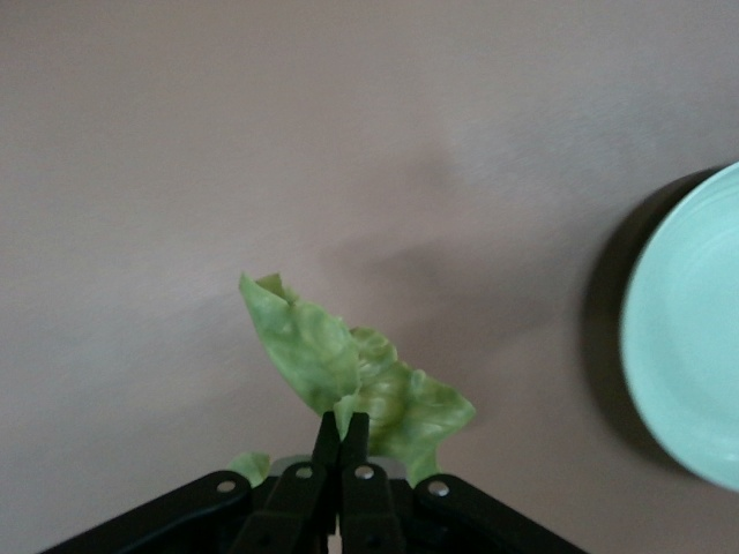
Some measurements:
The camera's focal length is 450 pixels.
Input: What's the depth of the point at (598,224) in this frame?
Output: Maybe 26.4 cm.
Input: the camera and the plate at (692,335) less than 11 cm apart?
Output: no
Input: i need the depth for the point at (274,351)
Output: Somewhere near 15.0 cm.
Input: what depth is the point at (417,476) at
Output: That's 15.0 cm.
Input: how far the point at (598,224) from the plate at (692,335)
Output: Just about 8.4 cm.
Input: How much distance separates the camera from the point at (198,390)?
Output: 26.9 cm or so.
